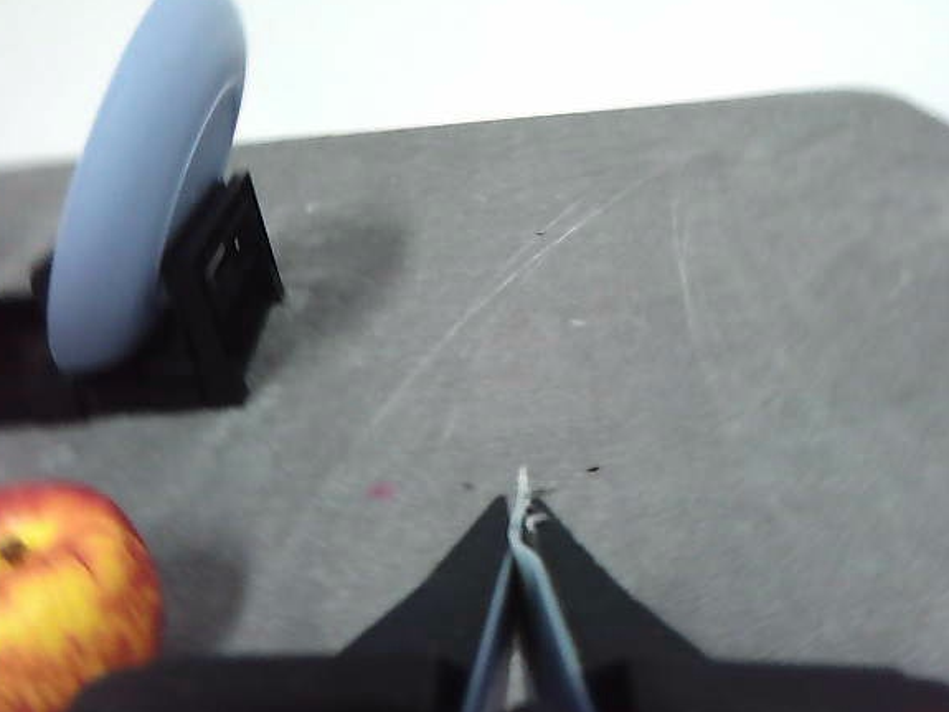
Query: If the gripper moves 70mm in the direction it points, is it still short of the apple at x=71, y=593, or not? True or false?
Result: False
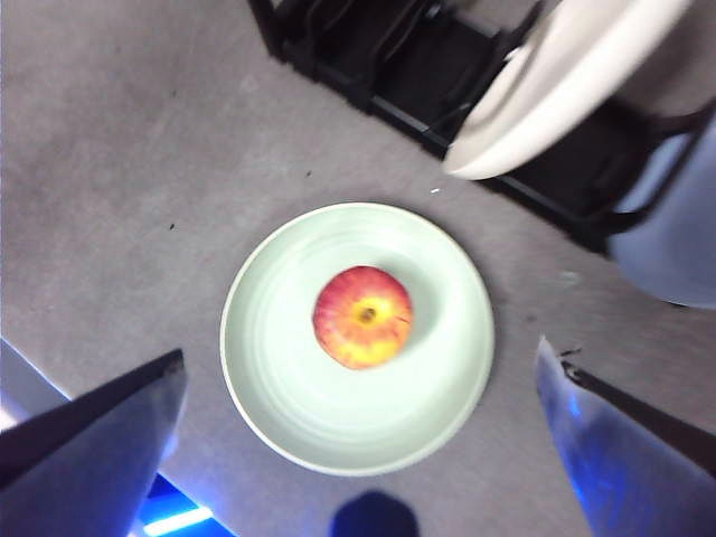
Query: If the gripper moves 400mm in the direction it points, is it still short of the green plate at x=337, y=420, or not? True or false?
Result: False
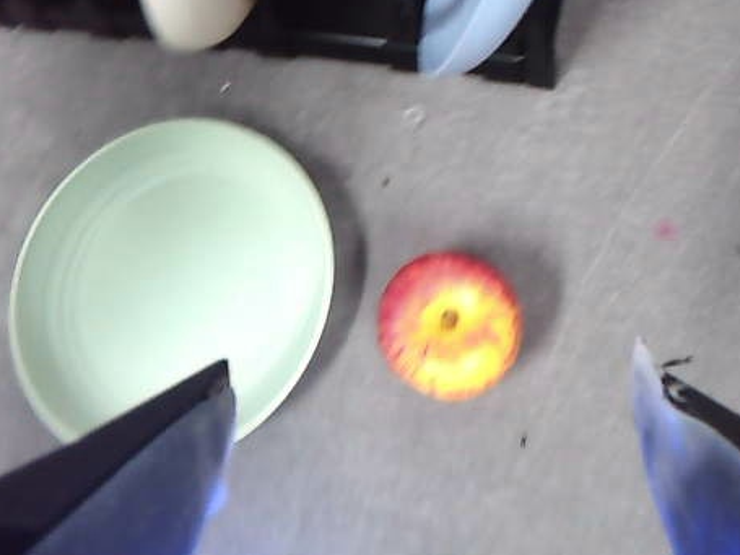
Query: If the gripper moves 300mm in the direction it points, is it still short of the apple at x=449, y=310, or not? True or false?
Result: False
